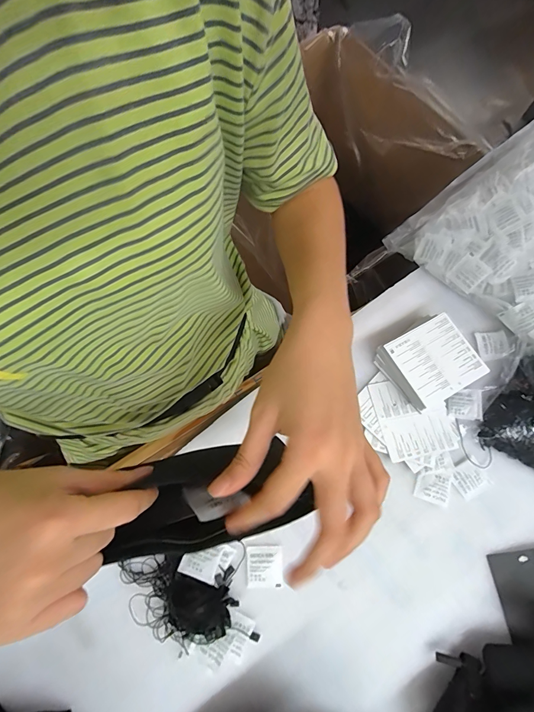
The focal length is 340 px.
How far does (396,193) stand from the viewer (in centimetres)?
92.7

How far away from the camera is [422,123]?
0.835 m

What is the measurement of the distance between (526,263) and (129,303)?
48.6cm

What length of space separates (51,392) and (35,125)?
7.26 inches

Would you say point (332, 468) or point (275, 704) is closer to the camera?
point (332, 468)

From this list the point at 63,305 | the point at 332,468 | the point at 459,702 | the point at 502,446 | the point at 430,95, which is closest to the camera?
the point at 332,468

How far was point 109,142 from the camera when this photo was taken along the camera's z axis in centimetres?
17.9

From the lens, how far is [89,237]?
0.203 m

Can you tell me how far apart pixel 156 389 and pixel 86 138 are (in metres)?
0.216

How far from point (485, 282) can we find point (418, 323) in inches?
3.85

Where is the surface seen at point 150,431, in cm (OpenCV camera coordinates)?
(-13.3, 8.6, 38.5)

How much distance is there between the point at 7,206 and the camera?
178mm

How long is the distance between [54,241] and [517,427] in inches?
19.81

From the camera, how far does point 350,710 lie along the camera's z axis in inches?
13.61

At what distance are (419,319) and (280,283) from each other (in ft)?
1.458

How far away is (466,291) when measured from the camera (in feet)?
1.558

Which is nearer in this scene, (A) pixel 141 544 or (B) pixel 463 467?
(A) pixel 141 544

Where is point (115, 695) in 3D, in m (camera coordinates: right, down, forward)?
(-0.154, 0.345, 0.342)

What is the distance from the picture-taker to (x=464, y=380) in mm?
428

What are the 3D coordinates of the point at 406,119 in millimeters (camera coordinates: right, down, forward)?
(347, -591, 862)

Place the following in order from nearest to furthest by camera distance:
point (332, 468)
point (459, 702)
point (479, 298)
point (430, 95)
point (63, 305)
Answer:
point (332, 468) → point (63, 305) → point (459, 702) → point (479, 298) → point (430, 95)

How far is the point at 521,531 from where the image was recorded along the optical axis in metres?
0.406

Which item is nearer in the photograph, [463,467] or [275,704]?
[275,704]
